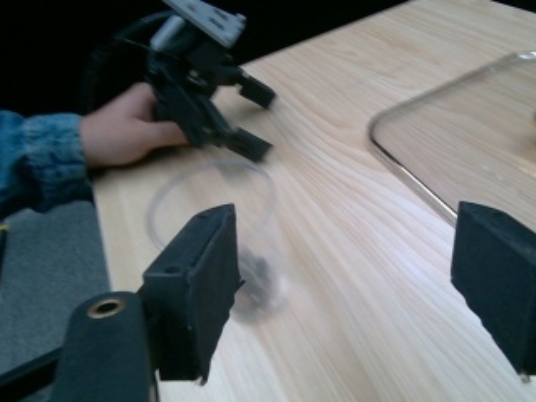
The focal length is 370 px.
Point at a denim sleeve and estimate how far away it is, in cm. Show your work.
Location: (24, 171)
Endpoints: (10, 112), (25, 207)
Apparent span = √((25 - 10)² + (207 - 112)²) = 96 px
Actual span ≈ 8.7 cm
Distance = focal length · actual span / apparent span = 370 · 8.7 / 96 = 33.5 cm
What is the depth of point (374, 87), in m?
0.424
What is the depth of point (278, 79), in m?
0.471
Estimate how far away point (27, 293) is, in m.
1.096
